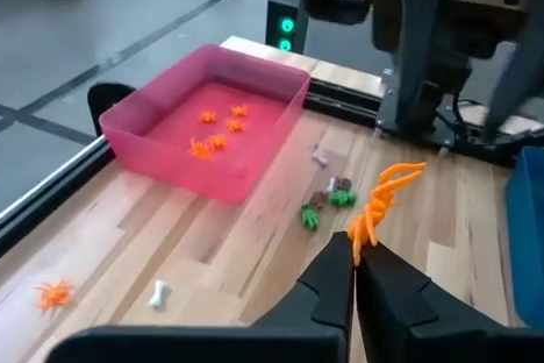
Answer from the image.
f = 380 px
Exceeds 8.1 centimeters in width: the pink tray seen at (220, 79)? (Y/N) Y
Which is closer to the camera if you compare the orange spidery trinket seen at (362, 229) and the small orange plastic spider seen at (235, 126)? The orange spidery trinket
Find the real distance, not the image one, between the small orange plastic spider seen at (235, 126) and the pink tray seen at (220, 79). Roughly 12.2 centimeters
